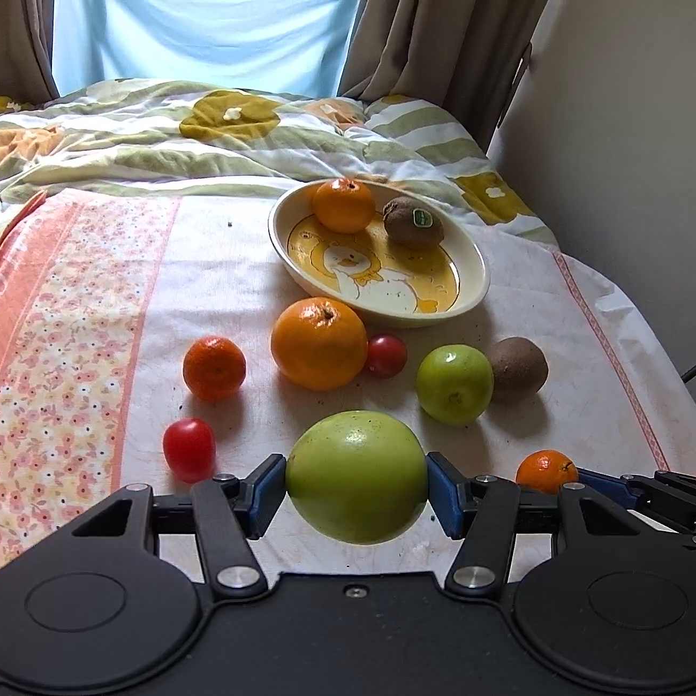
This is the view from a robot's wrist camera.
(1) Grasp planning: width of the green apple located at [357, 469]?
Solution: Approx. 47 mm.
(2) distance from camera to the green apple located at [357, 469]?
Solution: Approx. 121 mm.
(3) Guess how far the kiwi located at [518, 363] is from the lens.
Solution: Approx. 278 mm.
